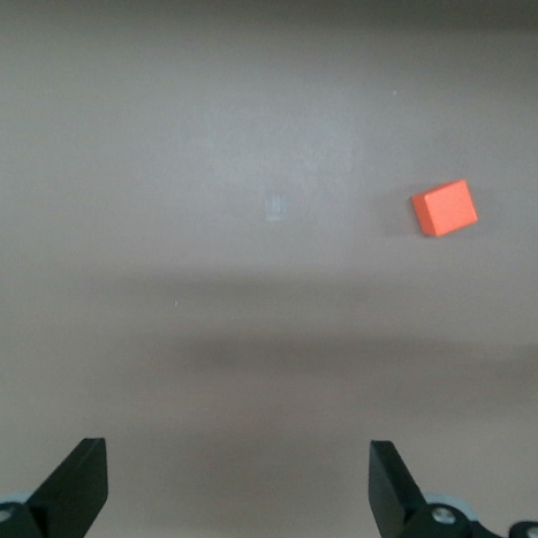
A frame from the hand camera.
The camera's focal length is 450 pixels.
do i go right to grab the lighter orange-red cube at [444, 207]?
yes
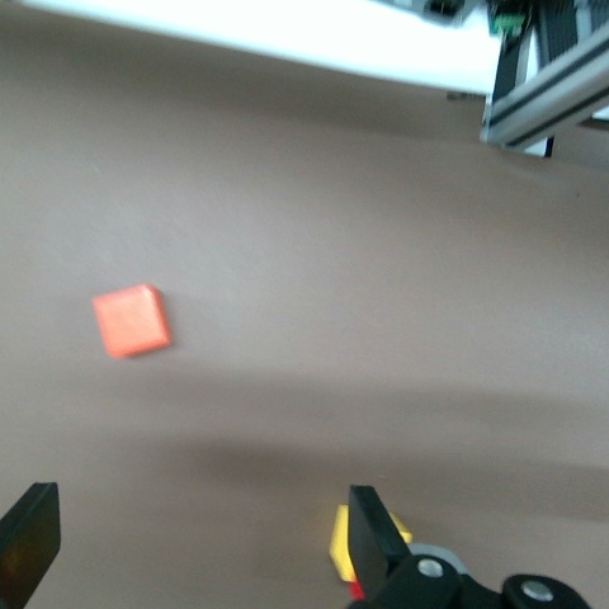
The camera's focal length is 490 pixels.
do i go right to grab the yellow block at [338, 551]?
yes
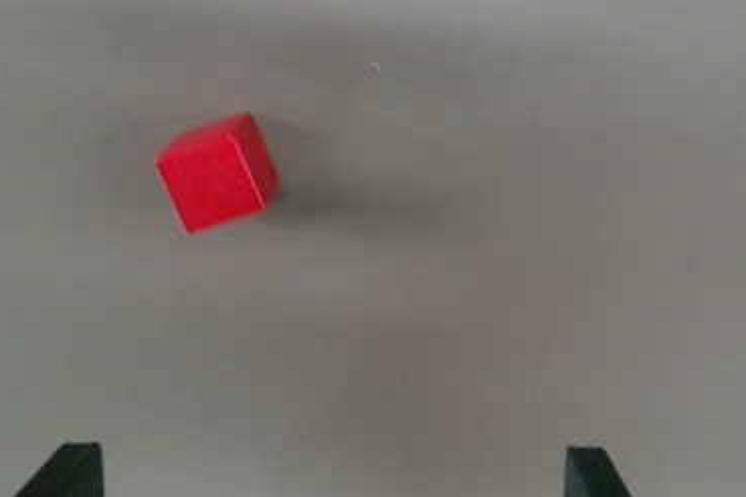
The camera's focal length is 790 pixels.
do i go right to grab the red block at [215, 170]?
no
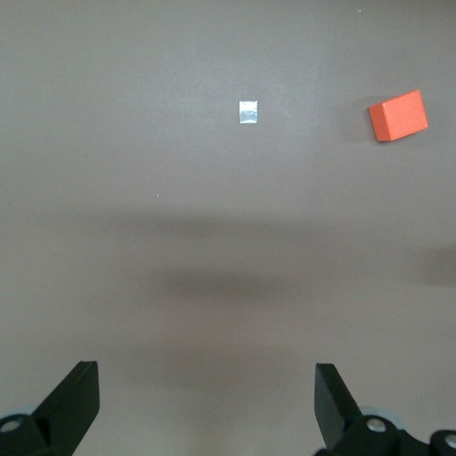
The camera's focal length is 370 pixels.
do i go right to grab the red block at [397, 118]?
yes
